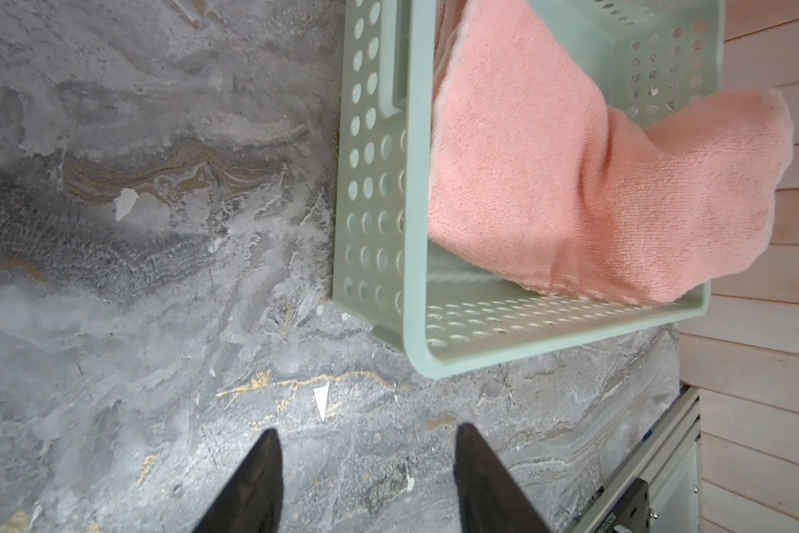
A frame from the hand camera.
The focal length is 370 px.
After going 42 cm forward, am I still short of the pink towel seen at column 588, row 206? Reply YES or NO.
NO
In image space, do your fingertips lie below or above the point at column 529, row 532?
In the photo, the fingertips are above the point at column 529, row 532.
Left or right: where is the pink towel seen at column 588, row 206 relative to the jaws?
Easy: right.
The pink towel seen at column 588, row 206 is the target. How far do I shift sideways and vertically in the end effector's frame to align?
Shift 18.5 cm to the right and 2.8 cm down.
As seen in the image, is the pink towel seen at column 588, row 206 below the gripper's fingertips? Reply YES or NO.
NO.
